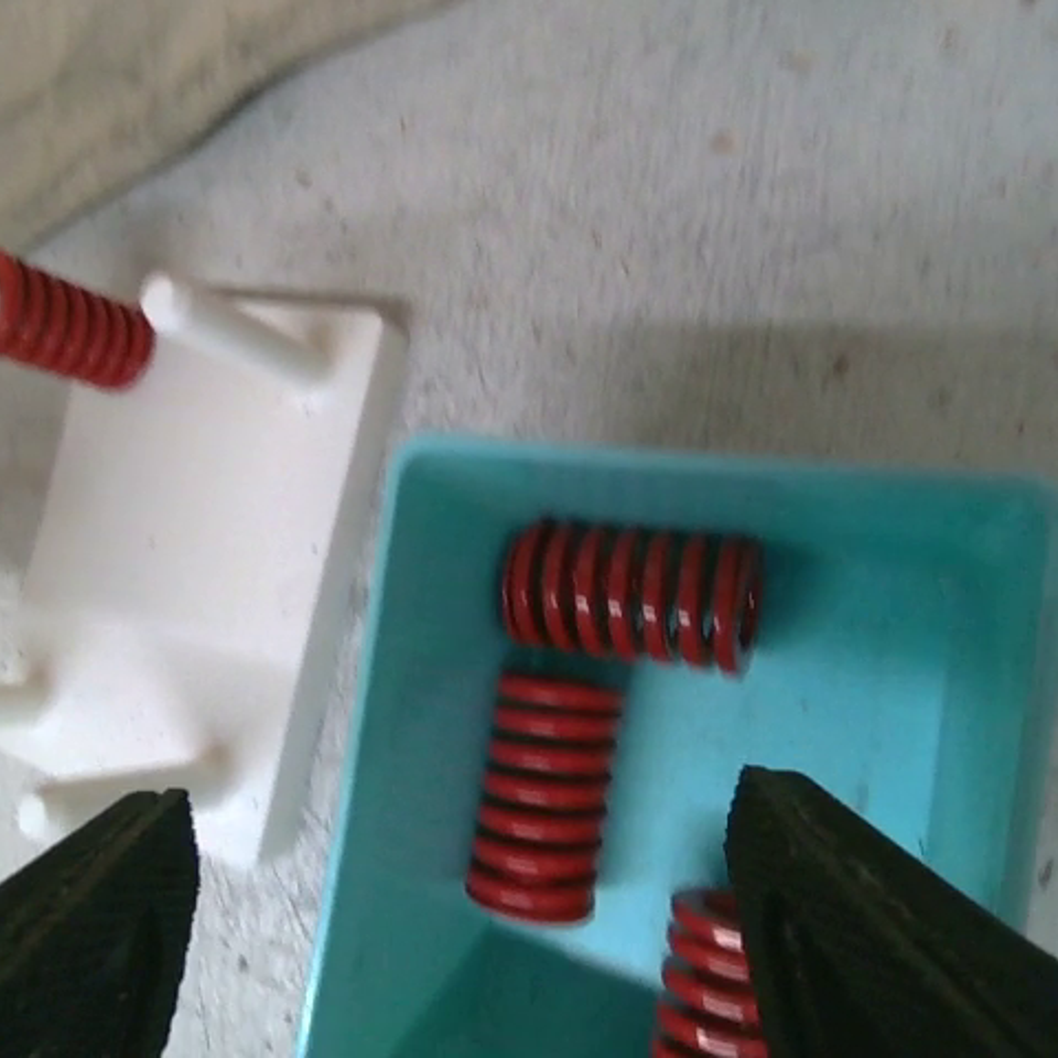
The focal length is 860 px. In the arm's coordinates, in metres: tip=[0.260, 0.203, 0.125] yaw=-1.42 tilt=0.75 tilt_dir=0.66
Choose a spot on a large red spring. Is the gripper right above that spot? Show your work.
Large red spring: pixel (536, 858)
Where the gripper would land: (663, 743)
Error right in the picture ≈ -0.025 m
Error up in the picture ≈ -0.024 m
Picture right, in the arm's axes = (cos(yaw), sin(yaw)) = (cos(-1.42), sin(-1.42)) = (0.150, -0.989)
Picture up, in the arm's axes = (-sin(yaw), cos(yaw)) = (0.989, 0.150)
Move = error right × picture right + error up × picture up = -0.025 × (0.150, -0.989) + (-0.024) × (0.989, 0.150) = (-0.027, 0.021) m
New position = tip + move = (0.260, 0.203) + (-0.027, 0.021) = (0.233, 0.224) m
Distance to move = √((-0.027)² + 0.021²) = 0.034 m
Lined up (within 0.02 m)? 0.034 ≥ 0.02, so no
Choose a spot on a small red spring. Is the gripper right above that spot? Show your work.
Small red spring: pixel (60, 329)
Where the gripper would land: (663, 743)
Error right in the picture ≈ -0.155 m
Error up in the picture ≈ 0.115 m
Picture right, in the arm's axes = (cos(yaw), sin(yaw)) = (cos(-1.42), sin(-1.42)) = (0.150, -0.989)
Picture up, in the arm's axes = (-sin(yaw), cos(yaw)) = (0.989, 0.150)
Move = error right × picture right + error up × picture up = -0.155 × (0.150, -0.989) + 0.115 × (0.989, 0.150) = (0.090, 0.171) m
New position = tip + move = (0.260, 0.203) + (0.090, 0.171) = (0.350, 0.374) m
Distance to move = √(0.090² + 0.171²) = 0.193 m
Lined up (within 0.02 m)? 0.193 ≥ 0.02, so no
